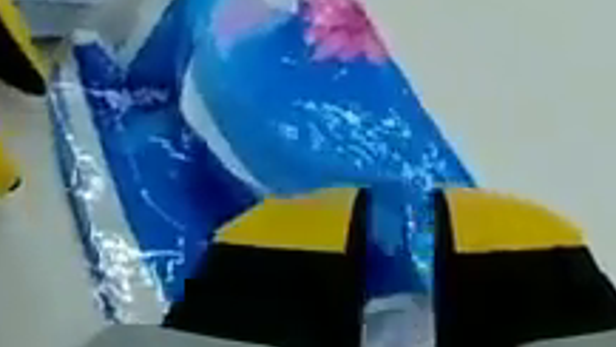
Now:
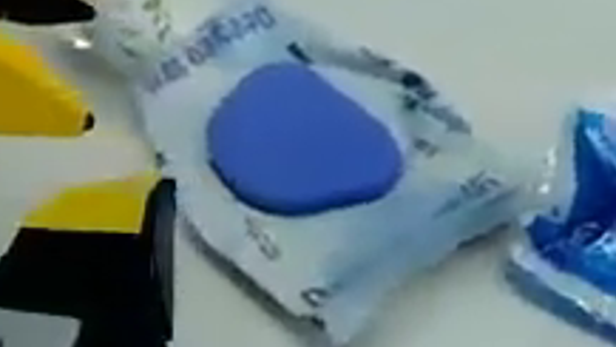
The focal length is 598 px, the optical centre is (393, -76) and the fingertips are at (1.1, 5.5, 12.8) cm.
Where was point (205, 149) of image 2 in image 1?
out of view
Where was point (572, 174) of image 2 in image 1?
[154, 21]
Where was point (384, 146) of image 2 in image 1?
out of view
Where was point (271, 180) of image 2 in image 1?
out of view
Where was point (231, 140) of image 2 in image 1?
out of view
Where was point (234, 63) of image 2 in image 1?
out of view
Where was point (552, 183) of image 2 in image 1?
[137, 20]
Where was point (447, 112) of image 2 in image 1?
out of view
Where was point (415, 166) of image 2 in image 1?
out of view
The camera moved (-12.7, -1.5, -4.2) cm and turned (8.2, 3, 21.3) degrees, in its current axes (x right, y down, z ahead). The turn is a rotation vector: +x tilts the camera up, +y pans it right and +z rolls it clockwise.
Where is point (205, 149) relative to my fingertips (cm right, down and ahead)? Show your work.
Same point in image 1: out of view, so can't triangulate
Depth by eye ≈ 26.9 cm
Right of the camera ≈ -9.2 cm
Down from the camera ≈ 11.1 cm
Offset = (right, down, depth) − fingertips = (-9.2, 11.1, 26.9) − (1.1, 5.5, 12.8) = (-10.3, 5.6, 14.1) cm
Would closing now pinch that exact spot? no
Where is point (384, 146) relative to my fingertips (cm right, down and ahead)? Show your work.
Same point in image 1: out of view, so can't triangulate
Depth by eye ≈ 25.1 cm
Right of the camera ≈ -0.4 cm
Down from the camera ≈ 9.8 cm
Offset = (right, down, depth) − fingertips = (-0.4, 9.8, 25.1) − (1.1, 5.5, 12.8) = (-1.5, 4.3, 12.3) cm
Would closing now pinch that exact spot? no
